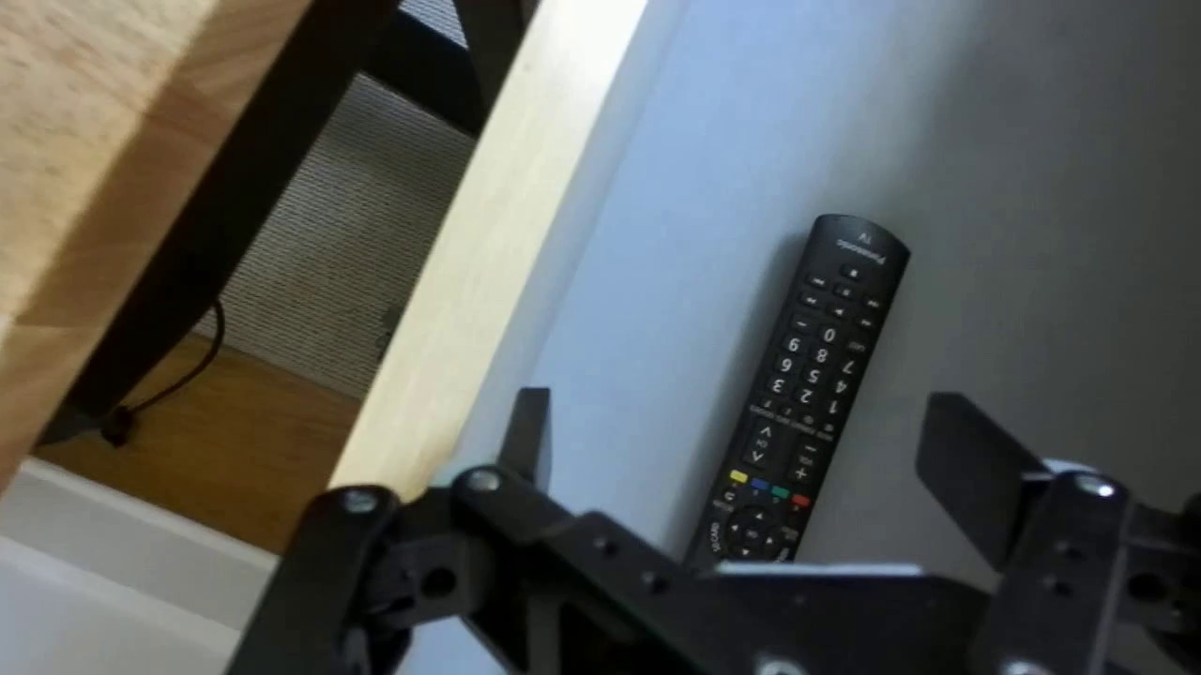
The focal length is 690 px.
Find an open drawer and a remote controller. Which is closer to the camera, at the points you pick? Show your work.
Open drawer: at (488, 235), depth ~ 16.6 cm
Remote controller: at (798, 385), depth ~ 33.0 cm
Compare the depths: 16.6 < 33.0
Closer: open drawer
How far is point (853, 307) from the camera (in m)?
0.33
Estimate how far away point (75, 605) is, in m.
0.65
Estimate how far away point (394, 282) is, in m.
0.88
